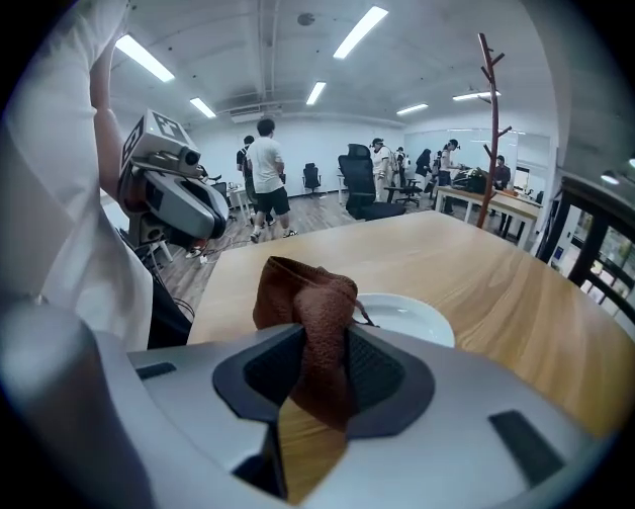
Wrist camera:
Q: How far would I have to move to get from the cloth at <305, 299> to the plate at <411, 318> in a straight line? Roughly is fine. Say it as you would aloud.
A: fourteen centimetres
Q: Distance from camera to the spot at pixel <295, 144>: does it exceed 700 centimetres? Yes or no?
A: no
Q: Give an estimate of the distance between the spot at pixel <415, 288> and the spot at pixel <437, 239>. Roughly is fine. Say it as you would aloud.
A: twenty-two centimetres
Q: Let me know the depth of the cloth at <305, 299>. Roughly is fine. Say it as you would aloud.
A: twelve centimetres
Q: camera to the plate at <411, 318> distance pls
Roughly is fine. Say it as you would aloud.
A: sixteen centimetres
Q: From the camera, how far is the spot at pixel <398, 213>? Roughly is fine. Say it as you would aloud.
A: one hundred thirty-eight centimetres
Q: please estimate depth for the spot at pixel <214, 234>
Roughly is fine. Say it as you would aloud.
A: twelve centimetres
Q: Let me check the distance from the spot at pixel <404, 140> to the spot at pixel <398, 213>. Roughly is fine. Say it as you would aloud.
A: five hundred fifty-four centimetres
